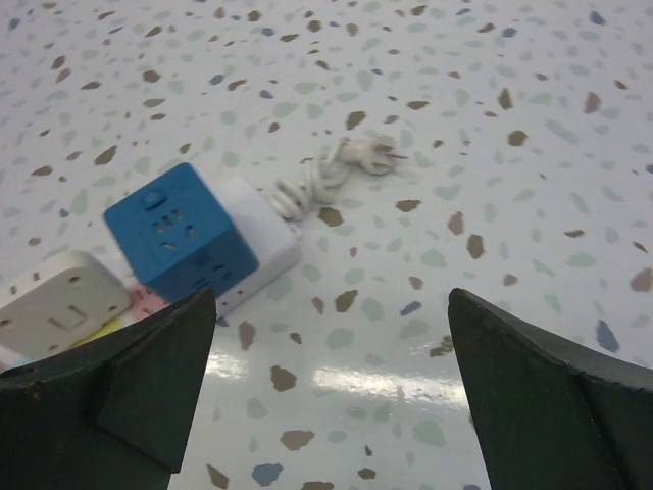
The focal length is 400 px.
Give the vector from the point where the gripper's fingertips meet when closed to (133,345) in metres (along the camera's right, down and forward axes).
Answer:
(-0.046, 0.004, -0.056)

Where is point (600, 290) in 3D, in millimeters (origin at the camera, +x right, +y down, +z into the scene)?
(186, 27, 278)

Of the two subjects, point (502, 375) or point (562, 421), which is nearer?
point (562, 421)

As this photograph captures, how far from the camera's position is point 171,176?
0.773ft

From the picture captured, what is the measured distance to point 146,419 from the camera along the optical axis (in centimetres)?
9.7

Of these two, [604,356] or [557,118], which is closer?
[604,356]

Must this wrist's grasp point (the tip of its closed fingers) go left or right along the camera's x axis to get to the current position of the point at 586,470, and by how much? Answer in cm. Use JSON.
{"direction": "right", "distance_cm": 4.5}

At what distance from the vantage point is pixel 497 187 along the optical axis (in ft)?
1.048

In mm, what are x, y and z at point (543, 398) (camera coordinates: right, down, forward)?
(42, 30, 81)

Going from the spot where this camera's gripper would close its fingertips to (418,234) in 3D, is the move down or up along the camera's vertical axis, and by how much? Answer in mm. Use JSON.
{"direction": "up", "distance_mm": 31}

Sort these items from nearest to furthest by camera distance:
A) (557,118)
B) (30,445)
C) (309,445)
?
1. (30,445)
2. (309,445)
3. (557,118)

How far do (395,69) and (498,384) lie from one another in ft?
1.146

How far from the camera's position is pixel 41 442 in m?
0.064

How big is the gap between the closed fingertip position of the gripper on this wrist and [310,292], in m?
0.144

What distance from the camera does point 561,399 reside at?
0.074 m

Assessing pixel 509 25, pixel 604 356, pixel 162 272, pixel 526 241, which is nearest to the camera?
pixel 604 356

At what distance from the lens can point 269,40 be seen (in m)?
0.415

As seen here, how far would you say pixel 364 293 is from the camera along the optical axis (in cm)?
28.9

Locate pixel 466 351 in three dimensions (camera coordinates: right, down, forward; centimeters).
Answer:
(4.3, 3.3, 13.0)

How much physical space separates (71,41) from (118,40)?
0.055 meters

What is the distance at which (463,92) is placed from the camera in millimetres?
365

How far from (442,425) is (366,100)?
10.91 inches

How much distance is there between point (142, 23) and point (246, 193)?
29.3 cm

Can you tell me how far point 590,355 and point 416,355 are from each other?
7.43 inches

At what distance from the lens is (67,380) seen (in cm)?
7.0

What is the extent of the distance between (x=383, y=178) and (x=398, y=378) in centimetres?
15.9
